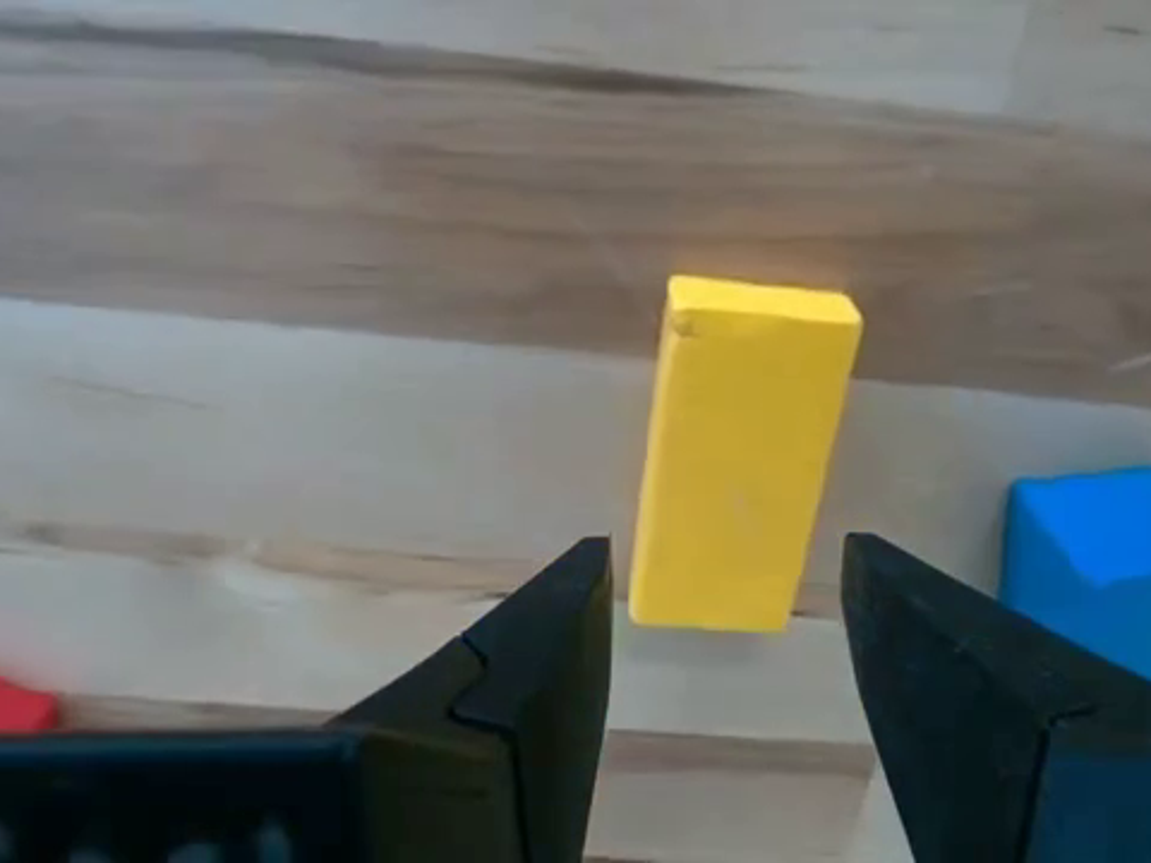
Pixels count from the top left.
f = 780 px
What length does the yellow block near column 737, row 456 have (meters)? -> 0.060 meters.
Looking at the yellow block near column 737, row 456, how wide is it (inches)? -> 1.2 inches.
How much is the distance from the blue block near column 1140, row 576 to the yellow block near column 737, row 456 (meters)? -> 0.064 meters.
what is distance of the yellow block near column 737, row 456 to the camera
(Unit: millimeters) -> 124 millimeters.
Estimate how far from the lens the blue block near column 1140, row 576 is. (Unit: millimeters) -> 119 millimeters.
